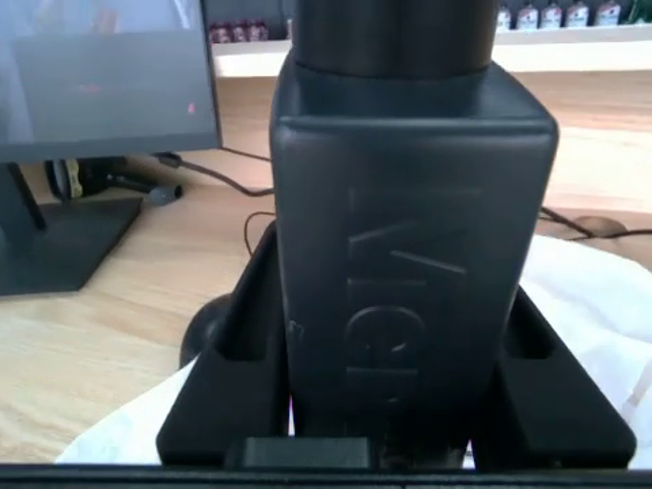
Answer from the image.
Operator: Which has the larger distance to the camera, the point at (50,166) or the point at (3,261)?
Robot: The point at (50,166).
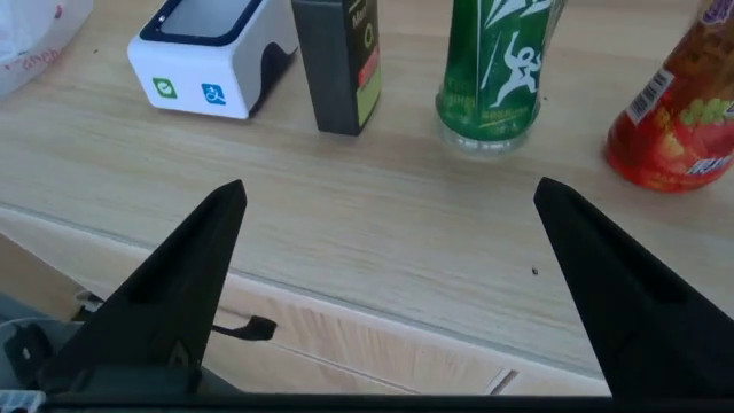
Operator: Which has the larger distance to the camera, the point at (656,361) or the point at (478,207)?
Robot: The point at (478,207).
